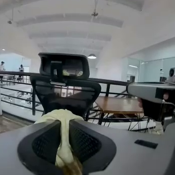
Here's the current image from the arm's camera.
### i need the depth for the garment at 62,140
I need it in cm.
9.6 cm.

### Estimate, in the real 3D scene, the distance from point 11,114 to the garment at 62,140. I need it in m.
1.966 m.

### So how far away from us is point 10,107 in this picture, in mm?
1240 mm.

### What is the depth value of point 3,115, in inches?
38.6 in.

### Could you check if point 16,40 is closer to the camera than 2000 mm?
No.

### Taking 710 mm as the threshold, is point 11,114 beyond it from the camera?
Yes.

